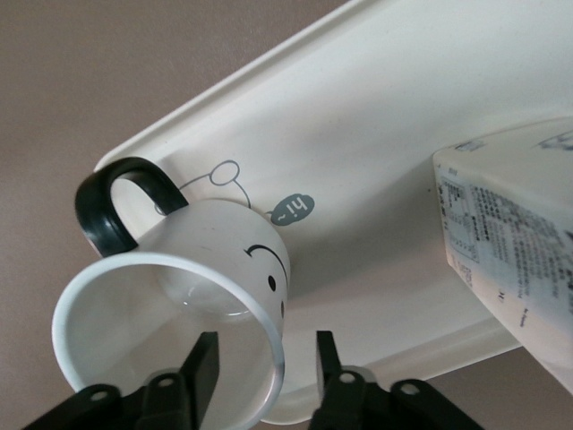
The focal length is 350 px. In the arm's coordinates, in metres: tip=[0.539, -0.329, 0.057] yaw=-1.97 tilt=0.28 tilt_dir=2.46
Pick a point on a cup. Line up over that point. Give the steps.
Cup: pixel (225, 270)
Where the gripper would land: (267, 350)
Gap right in the image ≈ -0.011 m
Gap up in the image ≈ 0.053 m
Image right, in the arm's axes = (cos(yaw), sin(yaw)) = (cos(-1.97), sin(-1.97)) = (-0.389, -0.921)
Image up, in the arm's axes = (-sin(yaw), cos(yaw)) = (0.921, -0.389)
Move = gap right × image right + gap up × image up = -0.011 × (-0.389, -0.921) + 0.053 × (0.921, -0.389) = (0.053, -0.010) m
Goal = tip + move = (0.539, -0.329) + (0.053, -0.010) = (0.592, -0.339) m
Distance to move = √(0.053² + (-0.010)²) = 0.054 m
Already lined up (within 0.02 m)? 0.054 ≥ 0.02, so no
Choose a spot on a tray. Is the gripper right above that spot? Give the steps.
Tray: pixel (376, 117)
Where the gripper would land: (267, 350)
Gap right in the image ≈ 0.054 m
Gap up in the image ≈ 0.100 m
Image right, in the arm's axes = (cos(yaw), sin(yaw)) = (cos(-1.97), sin(-1.97)) = (-0.389, -0.921)
Image up, in the arm's axes = (-sin(yaw), cos(yaw)) = (0.921, -0.389)
Move = gap right × image right + gap up × image up = 0.054 × (-0.389, -0.921) + 0.100 × (0.921, -0.389) = (0.071, -0.089) m
Goal = tip + move = (0.539, -0.329) + (0.071, -0.089) = (0.610, -0.418) m
Distance to move = √(0.071² + (-0.089)²) = 0.114 m
Lined up (within 0.02 m)? 0.114 ≥ 0.02, so no
